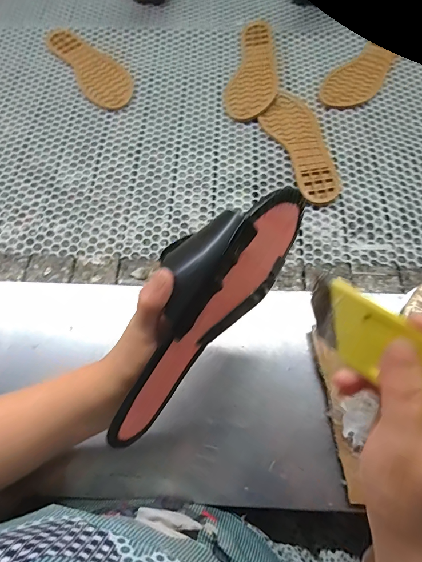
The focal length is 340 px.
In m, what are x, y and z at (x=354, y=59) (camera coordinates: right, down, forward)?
(0.275, -0.426, 0.655)

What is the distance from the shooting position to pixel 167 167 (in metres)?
0.564

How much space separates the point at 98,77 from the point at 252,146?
0.332 meters

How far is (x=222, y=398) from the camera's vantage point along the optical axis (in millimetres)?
399

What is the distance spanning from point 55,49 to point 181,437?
30.28 inches

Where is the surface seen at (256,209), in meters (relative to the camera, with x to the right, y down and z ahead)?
(0.032, -0.050, 0.240)

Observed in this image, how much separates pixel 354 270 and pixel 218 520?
35.0cm

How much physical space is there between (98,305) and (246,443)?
25.1 centimetres

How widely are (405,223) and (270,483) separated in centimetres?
40.2

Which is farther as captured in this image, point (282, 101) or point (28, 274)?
point (282, 101)

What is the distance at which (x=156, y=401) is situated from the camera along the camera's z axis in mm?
281

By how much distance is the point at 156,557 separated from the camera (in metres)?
0.208

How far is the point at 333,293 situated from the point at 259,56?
0.621 m

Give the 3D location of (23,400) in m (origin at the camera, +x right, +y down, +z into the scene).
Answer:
(-0.153, 0.097, 0.279)

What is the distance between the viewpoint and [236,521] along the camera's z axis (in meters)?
0.347

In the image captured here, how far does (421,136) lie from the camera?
577 mm

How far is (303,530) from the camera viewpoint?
1.353 feet

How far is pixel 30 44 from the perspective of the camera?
2.312 feet

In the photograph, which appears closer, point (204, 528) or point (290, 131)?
point (204, 528)

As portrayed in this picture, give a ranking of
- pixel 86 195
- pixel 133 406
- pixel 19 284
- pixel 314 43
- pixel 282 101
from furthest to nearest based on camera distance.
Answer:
pixel 314 43
pixel 282 101
pixel 86 195
pixel 19 284
pixel 133 406

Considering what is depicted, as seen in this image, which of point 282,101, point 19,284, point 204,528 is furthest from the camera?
point 282,101

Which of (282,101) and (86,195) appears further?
(282,101)

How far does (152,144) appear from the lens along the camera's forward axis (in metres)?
0.584
